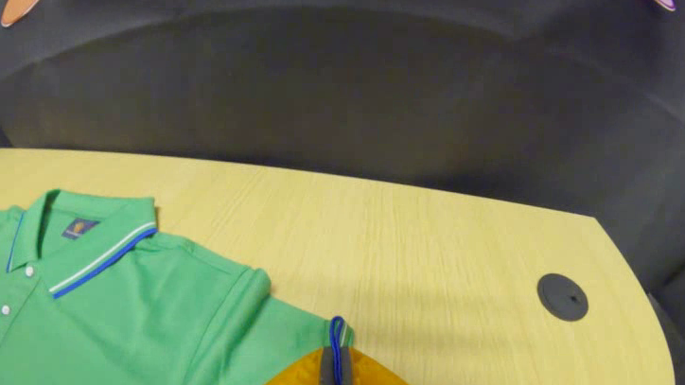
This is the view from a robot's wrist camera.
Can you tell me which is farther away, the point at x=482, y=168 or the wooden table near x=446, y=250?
The point at x=482, y=168.
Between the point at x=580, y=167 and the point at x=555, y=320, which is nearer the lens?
The point at x=555, y=320.
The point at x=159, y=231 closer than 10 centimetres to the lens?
No.
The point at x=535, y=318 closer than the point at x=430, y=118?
Yes.
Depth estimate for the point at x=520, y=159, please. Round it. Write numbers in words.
Twenty-eight centimetres.
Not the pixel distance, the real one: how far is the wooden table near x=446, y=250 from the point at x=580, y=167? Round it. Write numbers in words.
Twenty-two centimetres.
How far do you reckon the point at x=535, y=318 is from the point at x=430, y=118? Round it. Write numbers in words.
Twenty-two centimetres.
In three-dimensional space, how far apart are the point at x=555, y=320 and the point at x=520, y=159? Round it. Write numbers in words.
Nineteen centimetres.
